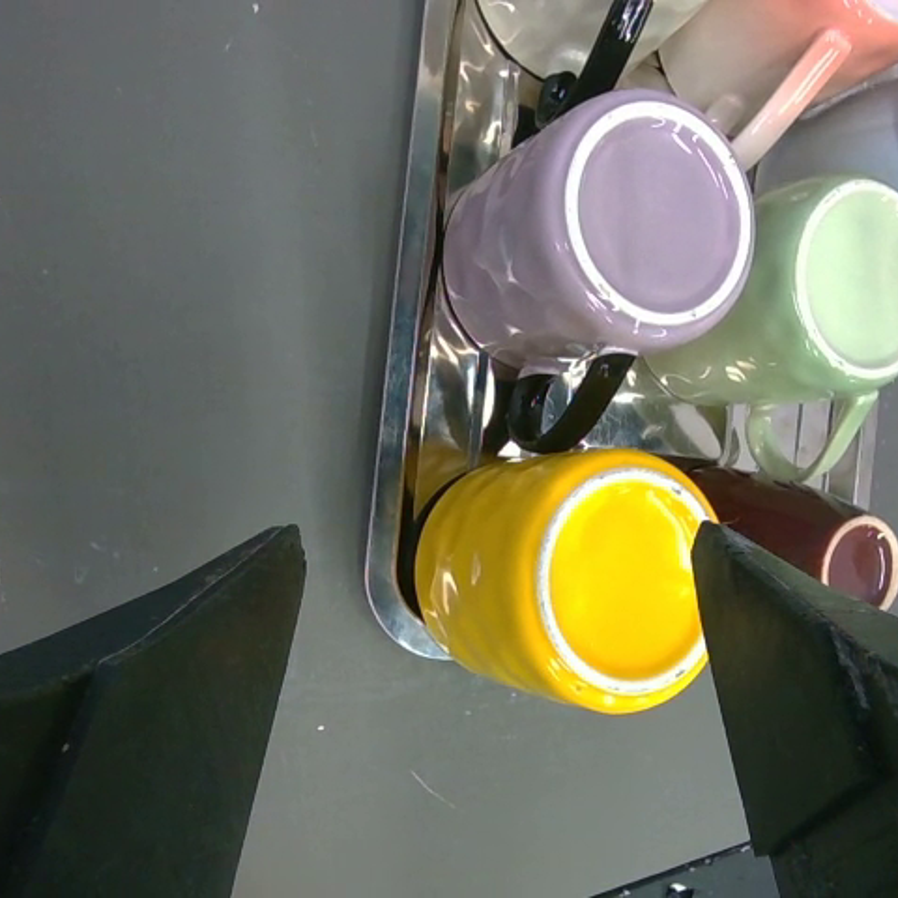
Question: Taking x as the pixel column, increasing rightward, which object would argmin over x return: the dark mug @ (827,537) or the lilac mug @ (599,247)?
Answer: the lilac mug

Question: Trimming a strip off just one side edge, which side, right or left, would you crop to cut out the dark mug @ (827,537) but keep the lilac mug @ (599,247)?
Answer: right

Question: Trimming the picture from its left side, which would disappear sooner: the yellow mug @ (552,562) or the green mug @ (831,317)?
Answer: the yellow mug

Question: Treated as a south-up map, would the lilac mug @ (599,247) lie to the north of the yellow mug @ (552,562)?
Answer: no

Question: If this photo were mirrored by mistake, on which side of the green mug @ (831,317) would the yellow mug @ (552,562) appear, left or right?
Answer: right

